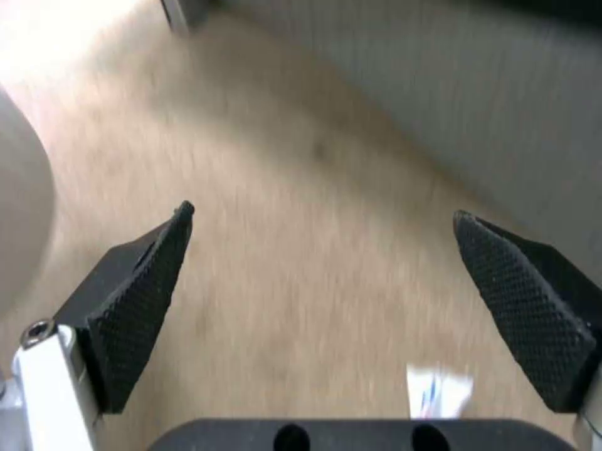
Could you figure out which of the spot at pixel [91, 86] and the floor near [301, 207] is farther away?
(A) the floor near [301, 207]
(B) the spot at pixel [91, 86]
(B) the spot at pixel [91, 86]
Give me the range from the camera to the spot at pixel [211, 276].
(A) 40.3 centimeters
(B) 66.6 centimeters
(A) 40.3 centimeters
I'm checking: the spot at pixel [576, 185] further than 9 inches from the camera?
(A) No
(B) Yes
(B) Yes
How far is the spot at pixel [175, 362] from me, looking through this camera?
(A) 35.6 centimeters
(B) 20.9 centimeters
(A) 35.6 centimeters
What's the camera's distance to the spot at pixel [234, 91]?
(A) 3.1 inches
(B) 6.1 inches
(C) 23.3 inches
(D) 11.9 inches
(C) 23.3 inches
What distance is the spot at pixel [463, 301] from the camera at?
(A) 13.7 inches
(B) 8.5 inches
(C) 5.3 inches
(A) 13.7 inches
